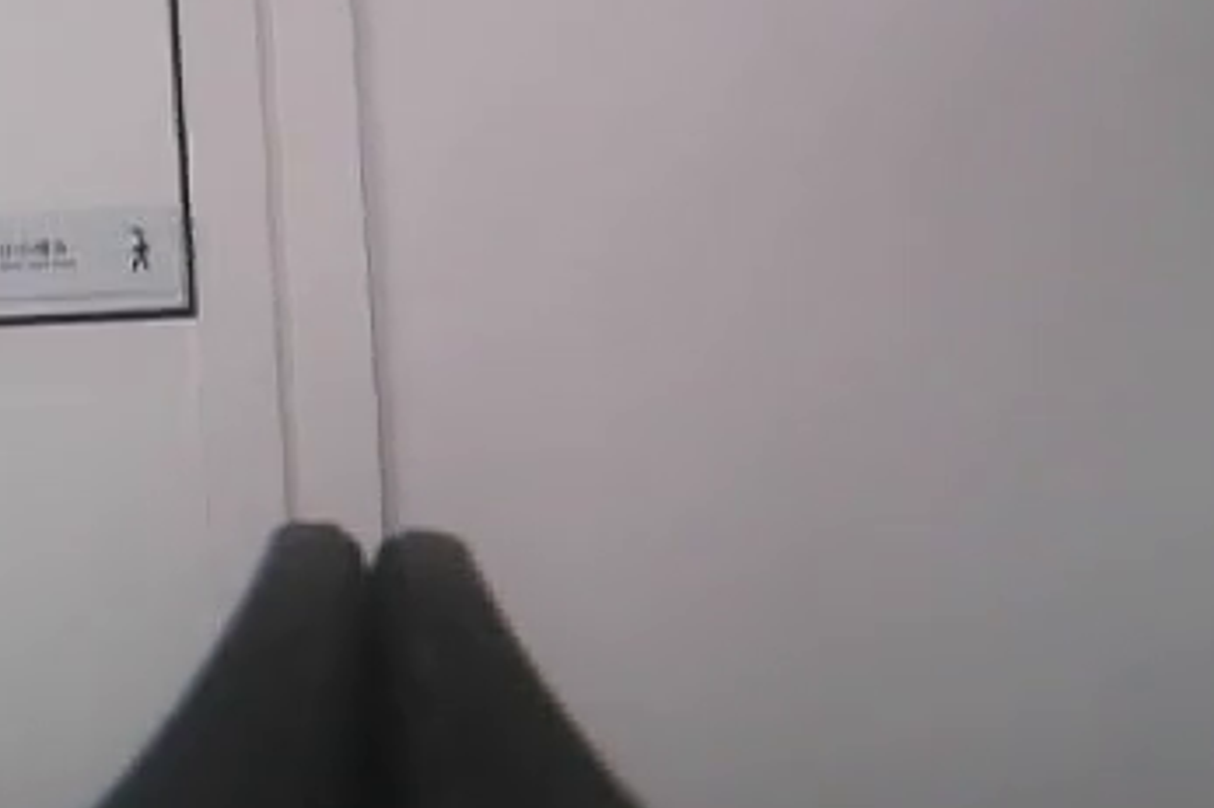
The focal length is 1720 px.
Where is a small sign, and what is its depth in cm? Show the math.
Pixel: (78, 257)
Edge pixels: (77, 211), (81, 301)
Apparent size = √((81 − 77)² + (301 − 211)²) = 90 px
Actual size ≈ 6.3 cm
Depth = focal length × actual size / apparent size = 1720 × 6.3 / 90 = 120.4 cm
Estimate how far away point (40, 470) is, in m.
1.186
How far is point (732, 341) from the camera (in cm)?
106.2
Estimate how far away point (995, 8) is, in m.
1.041
